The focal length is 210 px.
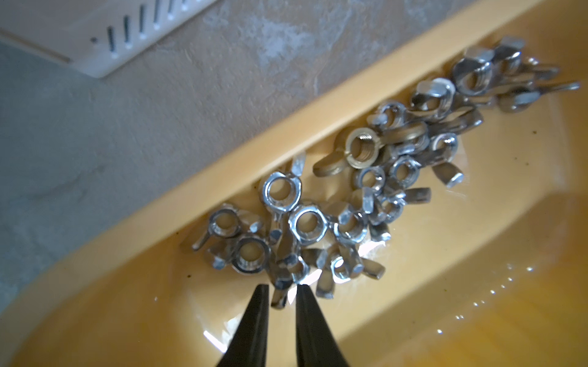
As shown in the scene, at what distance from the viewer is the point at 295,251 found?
0.304 ft

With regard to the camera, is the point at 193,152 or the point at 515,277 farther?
the point at 515,277

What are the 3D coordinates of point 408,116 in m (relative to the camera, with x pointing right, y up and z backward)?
(0.058, 0.027, -0.096)

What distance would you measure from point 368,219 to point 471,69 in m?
0.081

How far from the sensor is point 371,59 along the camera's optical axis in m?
0.098

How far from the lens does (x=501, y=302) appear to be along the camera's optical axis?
5.00 inches

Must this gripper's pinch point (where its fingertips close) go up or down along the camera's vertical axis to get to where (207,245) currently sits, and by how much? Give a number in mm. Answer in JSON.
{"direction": "up", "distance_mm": 21}

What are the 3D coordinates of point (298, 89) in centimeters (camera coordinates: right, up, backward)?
(0.6, 3.9, -9.6)

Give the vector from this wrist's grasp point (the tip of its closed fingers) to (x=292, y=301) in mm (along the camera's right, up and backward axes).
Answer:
(4, -12, -16)

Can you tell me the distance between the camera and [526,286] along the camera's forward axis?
5.04 inches

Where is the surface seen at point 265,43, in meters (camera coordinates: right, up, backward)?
(-0.009, 0.056, -0.091)

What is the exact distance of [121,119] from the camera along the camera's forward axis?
88 mm

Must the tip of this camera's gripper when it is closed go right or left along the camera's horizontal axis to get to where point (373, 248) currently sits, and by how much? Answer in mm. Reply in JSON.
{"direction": "right", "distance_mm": 48}

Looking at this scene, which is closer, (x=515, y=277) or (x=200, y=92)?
(x=200, y=92)

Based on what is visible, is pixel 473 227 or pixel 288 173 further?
pixel 473 227

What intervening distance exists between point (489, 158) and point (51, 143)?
21.1 centimetres

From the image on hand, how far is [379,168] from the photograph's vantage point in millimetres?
98

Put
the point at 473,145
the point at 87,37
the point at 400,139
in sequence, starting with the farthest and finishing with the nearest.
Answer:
the point at 473,145 → the point at 400,139 → the point at 87,37

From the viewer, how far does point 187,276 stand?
0.099 meters

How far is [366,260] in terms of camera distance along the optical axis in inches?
3.99

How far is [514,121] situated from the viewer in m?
0.110

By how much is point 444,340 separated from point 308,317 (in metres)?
0.115

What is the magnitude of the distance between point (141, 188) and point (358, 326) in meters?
0.134

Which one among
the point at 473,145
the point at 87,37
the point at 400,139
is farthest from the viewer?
the point at 473,145

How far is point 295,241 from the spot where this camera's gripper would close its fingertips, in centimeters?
2.4

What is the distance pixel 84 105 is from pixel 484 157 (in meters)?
0.194

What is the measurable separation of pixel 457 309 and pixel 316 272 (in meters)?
0.094
